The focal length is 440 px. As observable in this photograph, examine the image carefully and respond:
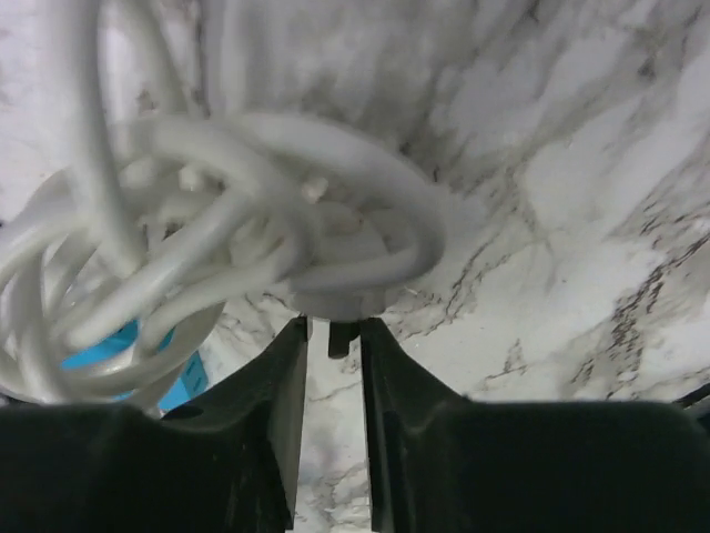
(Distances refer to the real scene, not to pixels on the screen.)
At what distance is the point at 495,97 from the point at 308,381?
0.144 metres

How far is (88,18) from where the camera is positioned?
110 mm

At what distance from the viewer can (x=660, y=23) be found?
3.53 inches

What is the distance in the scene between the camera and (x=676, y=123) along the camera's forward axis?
0.332 feet

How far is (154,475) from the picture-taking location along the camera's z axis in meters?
0.043

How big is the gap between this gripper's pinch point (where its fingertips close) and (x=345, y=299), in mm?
12

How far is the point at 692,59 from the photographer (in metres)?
0.093

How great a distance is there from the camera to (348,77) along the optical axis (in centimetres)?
10.9

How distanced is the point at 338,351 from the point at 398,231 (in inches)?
2.34

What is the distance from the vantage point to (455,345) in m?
0.165

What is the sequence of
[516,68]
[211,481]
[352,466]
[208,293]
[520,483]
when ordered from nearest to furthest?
[520,483] → [211,481] → [516,68] → [208,293] → [352,466]

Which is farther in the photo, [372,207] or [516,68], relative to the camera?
[372,207]

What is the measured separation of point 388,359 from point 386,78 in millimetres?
69

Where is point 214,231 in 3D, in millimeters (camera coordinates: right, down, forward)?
(-35, -9, 105)

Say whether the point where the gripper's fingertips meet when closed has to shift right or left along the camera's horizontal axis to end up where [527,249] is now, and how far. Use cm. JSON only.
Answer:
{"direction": "right", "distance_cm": 5.7}

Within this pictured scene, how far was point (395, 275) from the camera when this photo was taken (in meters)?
0.133

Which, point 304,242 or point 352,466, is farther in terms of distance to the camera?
point 352,466

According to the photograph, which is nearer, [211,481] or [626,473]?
[626,473]

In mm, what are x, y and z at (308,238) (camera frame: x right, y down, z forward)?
(-13, -8, 115)

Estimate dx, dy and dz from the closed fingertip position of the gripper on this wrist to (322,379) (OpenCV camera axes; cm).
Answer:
(-1.1, 3.0, 4.8)

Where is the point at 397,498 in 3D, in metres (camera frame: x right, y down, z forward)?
(0.006, 0.034, 0.064)

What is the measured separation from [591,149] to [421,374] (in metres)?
0.072

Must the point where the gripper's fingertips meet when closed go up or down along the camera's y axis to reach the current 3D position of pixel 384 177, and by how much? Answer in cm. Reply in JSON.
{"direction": "up", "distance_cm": 4.4}

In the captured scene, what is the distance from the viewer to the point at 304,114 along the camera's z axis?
4.64 inches

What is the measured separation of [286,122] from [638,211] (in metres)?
0.096

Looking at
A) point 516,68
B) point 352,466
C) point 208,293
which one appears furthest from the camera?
point 352,466
